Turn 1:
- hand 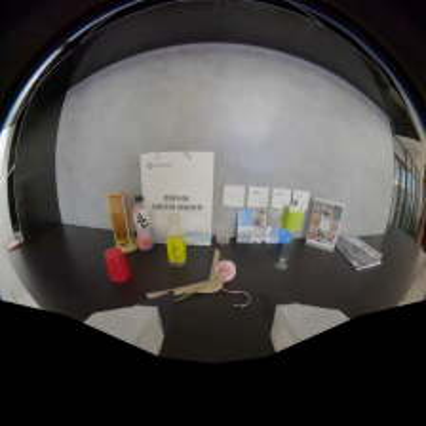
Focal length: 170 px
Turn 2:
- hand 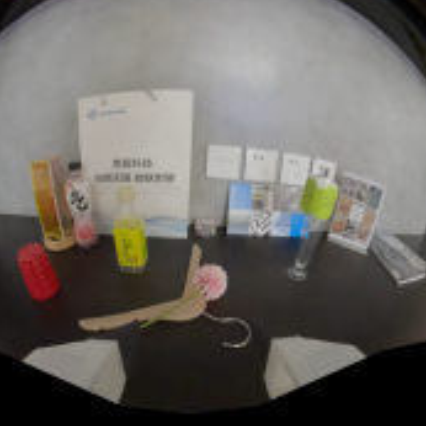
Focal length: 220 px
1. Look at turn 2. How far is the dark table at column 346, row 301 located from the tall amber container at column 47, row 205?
Approximately 0.699 m.
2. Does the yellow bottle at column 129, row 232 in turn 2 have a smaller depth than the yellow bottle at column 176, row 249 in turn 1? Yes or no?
Yes.
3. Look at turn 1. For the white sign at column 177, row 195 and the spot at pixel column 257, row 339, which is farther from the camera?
The white sign at column 177, row 195.
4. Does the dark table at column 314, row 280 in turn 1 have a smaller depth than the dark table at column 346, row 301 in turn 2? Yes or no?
No.
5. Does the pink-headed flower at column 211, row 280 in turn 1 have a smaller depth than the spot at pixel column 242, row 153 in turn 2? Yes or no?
Yes.
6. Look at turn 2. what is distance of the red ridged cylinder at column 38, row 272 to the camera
Approximately 0.267 m.
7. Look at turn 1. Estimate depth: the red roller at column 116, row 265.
Approximately 0.392 m.
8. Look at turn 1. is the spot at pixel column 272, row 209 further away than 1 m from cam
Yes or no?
No.
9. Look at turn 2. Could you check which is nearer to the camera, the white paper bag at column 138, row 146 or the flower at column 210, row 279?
The flower.
